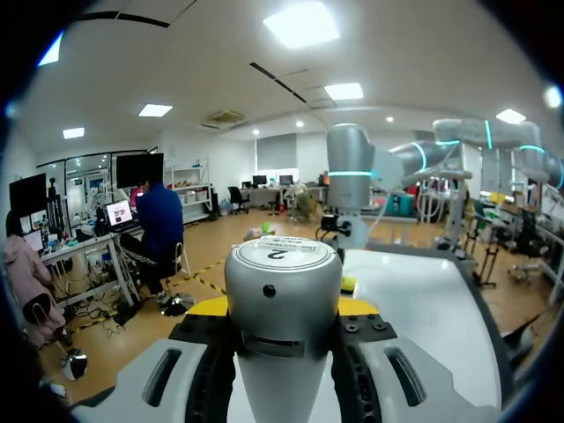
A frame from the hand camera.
**Which is the more distant of the spot at pixel (413, 112) and the spot at pixel (241, 80)?**
the spot at pixel (413, 112)

**How far into the scene is the spot at pixel (369, 108), counting from the camera?**
10.3 ft

**I'd like to know which is nearer the camera: the spot at pixel (167, 126) or the spot at pixel (313, 63).**
the spot at pixel (313, 63)

**Which sits further from the lens, the spot at pixel (226, 142) or the spot at pixel (285, 72)?**
the spot at pixel (226, 142)

**For the log: distance between the spot at pixel (241, 80) and the spot at pixel (369, 108)?**
8.5 ft

**How distant is the spot at pixel (313, 63) from the spot at pixel (285, 72)?**
1.5 ft

